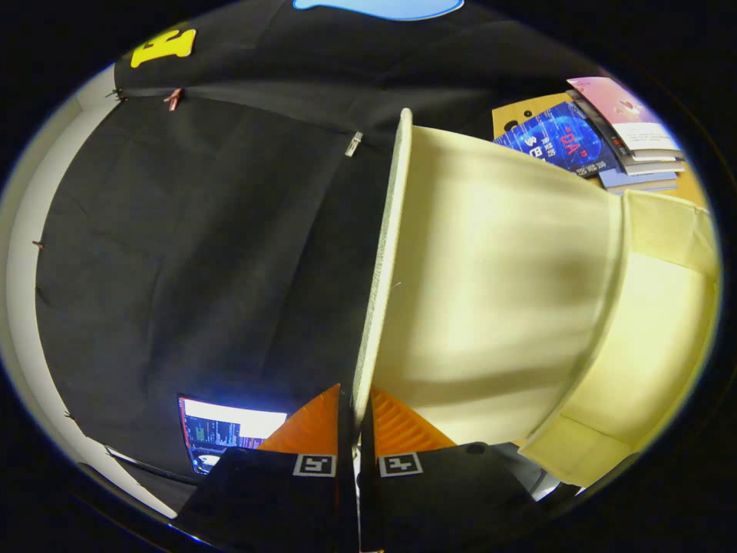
Query: Which is closer to the camera if you compare the spot at (553, 316) and the spot at (219, 267)? Return JSON.
Result: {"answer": "spot at (553, 316)"}
Query: From the camera, how far is the black cloth wall at (190, 254)? In metres, please. Return JSON.
Result: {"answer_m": 0.568}
Query: What's the depth of the spot at (470, 258) in this frame? In metres, please. Return JSON.
Result: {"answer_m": 0.151}
